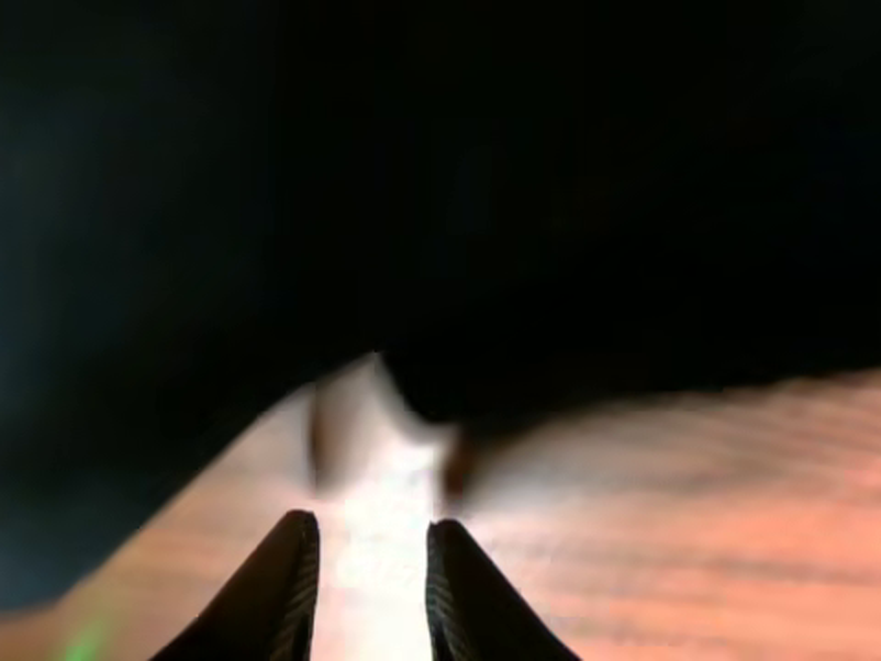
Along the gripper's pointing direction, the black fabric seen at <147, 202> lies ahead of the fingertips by 1.3 cm.
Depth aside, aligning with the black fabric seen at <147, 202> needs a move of 3.2 cm to the left and 5.2 cm up.
